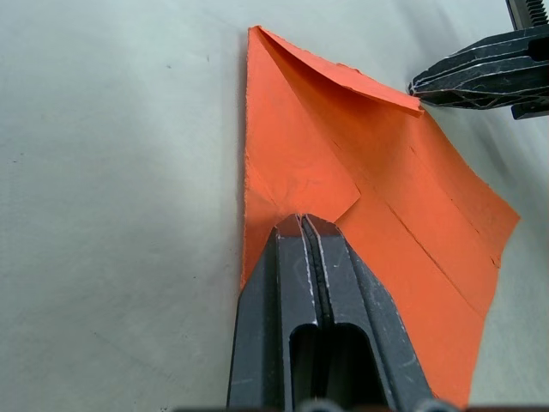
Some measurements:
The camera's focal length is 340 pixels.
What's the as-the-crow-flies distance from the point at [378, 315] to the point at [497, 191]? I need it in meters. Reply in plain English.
Looks like 0.189m.

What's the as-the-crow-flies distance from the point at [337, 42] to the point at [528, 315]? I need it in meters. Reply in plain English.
Looks like 0.165m.

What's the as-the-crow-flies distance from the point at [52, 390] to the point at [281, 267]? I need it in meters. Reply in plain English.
Looks like 0.049m.

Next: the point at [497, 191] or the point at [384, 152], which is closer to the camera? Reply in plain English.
I'd say the point at [384, 152].

